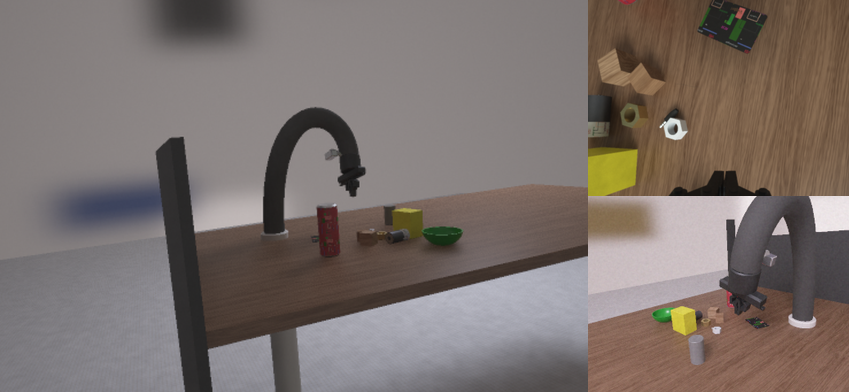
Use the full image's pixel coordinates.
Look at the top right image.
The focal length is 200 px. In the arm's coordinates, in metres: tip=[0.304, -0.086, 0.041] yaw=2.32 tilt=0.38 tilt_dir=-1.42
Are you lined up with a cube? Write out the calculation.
Cube: at (616, 67)
Spot straight below the gripper: (760, 157)
Offset right in the picture ≈ -0.192 m
Offset up in the picture ≈ 0.115 m
Picture right, in the arm's axes = (cos(yaw), sin(yaw)) = (cos(2.32), sin(2.32)) = (-0.681, 0.732)
Picture up, in the arm's axes = (-sin(yaw), cos(yaw)) = (-0.732, -0.681)
Move = offset right · picture right + offset up · picture up = -0.192 · (-0.681, 0.732) + 0.115 · (-0.732, -0.681) = (0.047, -0.219) m
New position = tip + move = (0.304, -0.086) + (0.047, -0.219) = (0.351, -0.305) m
Distance to move = √(0.047² + (-0.219)²) = 0.224 m
Lined up (within 0.02 m)? 0.224 ≥ 0.02, so no
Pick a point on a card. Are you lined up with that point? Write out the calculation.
Card: at (732, 24)
Spot straight below the gripper: (760, 157)
Offset right in the picture ≈ -0.037 m
Offset up in the picture ≈ 0.169 m
Picture right, in the arm's axes = (cos(yaw), sin(yaw)) = (cos(2.32), sin(2.32)) = (-0.681, 0.732)
Picture up, in the arm's axes = (-sin(yaw), cos(yaw)) = (-0.732, -0.681)
Move = offset right · picture right + offset up · picture up = -0.037 · (-0.681, 0.732) + 0.169 · (-0.732, -0.681) = (-0.099, -0.142) m
New position = tip + move = (0.304, -0.086) + (-0.099, -0.142) = (0.205, -0.228) m
Distance to move = √((-0.099)² + (-0.142)²) = 0.173 m
Lined up (within 0.02 m)? 0.173 ≥ 0.02, so no
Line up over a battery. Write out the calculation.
Battery: at (597, 116)
Spot straight below the gripper: (760, 157)
Offset right in the picture ≈ -0.235 m
Offset up in the picture ≈ 0.050 m
Picture right, in the arm's axes = (cos(yaw), sin(yaw)) = (cos(2.32), sin(2.32)) = (-0.681, 0.732)
Picture up, in the arm's axes = (-sin(yaw), cos(yaw)) = (-0.732, -0.681)
Move = offset right · picture right + offset up · picture up = -0.235 · (-0.681, 0.732) + 0.050 · (-0.732, -0.681) = (0.123, -0.206) m
New position = tip + move = (0.304, -0.086) + (0.123, -0.206) = (0.427, -0.292) m
Distance to move = √(0.123² + (-0.206)²) = 0.240 m
Lined up before the move (within 0.02 m)? 0.240 ≥ 0.02, so no
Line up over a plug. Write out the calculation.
Plug: at (669, 116)
Spot straight below the gripper: (760, 157)
Offset right in the picture ≈ -0.123 m
Offset up in the picture ≈ 0.049 m
Picture right, in the arm's axes = (cos(yaw), sin(yaw)) = (cos(2.32), sin(2.32)) = (-0.681, 0.732)
Picture up, in the arm's axes = (-sin(yaw), cos(yaw)) = (-0.732, -0.681)
Move = offset right · picture right + offset up · picture up = -0.123 · (-0.681, 0.732) + 0.049 · (-0.732, -0.681) = (0.048, -0.123) m
New position = tip + move = (0.304, -0.086) + (0.048, -0.123) = (0.352, -0.209) m
Distance to move = √(0.048² + (-0.123)²) = 0.132 m
Lined up before the move (within 0.02 m)? 0.132 ≥ 0.02, so no
